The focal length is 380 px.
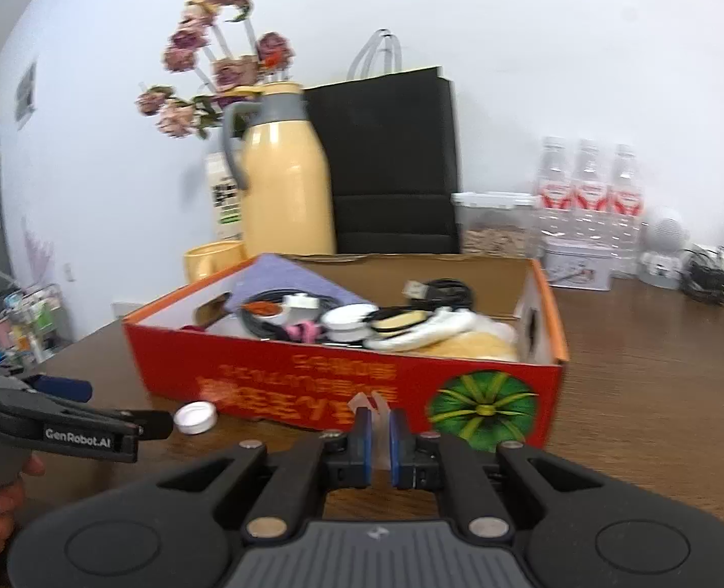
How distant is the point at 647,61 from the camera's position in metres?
0.420

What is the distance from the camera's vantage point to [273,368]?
0.735ft

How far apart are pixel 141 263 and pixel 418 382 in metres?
1.149

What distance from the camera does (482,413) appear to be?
0.606 feet

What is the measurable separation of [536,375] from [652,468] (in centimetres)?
11.4

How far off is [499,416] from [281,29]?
84.1 cm

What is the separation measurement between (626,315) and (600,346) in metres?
0.118

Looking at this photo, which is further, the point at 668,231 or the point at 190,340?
the point at 668,231

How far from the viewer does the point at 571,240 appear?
513mm

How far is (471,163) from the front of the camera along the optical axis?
0.622m

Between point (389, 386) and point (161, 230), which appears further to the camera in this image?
point (161, 230)

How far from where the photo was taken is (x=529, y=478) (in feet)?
0.212

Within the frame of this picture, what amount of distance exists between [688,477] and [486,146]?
58.8cm

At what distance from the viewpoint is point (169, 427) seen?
0.721 ft

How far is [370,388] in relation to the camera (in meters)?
0.204

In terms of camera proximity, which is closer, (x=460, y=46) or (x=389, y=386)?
(x=389, y=386)

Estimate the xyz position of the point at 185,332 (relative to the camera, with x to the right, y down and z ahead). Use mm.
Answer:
(-123, 25, 242)

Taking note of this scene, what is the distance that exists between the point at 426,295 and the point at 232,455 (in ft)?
0.674

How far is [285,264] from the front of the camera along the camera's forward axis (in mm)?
414

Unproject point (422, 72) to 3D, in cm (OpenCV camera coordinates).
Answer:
(8.6, -33.6, 49.3)

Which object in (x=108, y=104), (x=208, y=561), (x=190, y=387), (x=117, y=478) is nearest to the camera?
(x=208, y=561)

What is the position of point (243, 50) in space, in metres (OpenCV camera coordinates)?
(-0.277, -0.568, 0.708)

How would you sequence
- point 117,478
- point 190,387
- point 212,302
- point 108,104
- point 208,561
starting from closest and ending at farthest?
point 208,561
point 117,478
point 190,387
point 212,302
point 108,104
